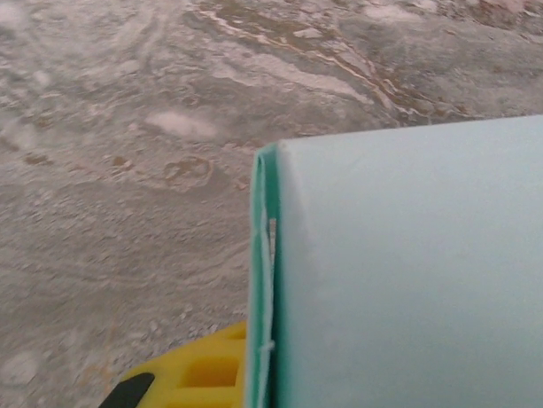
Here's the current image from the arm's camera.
Operator: Estimate depth: pixel (155, 146). Report lengths in centimetres. Round it.
Robot: 16
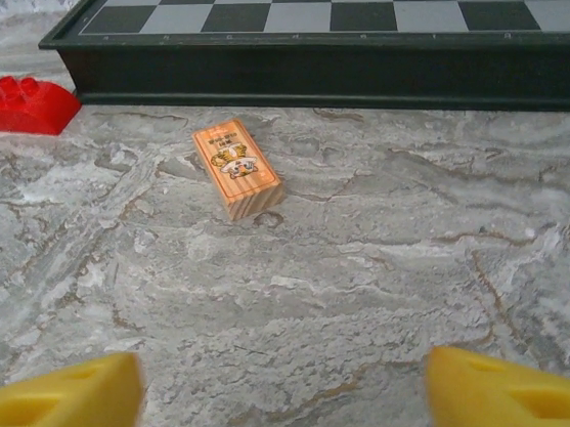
Operator: Estimate depth: pixel (462, 12). Report lengths in centimetres. Round it.
Robot: 25
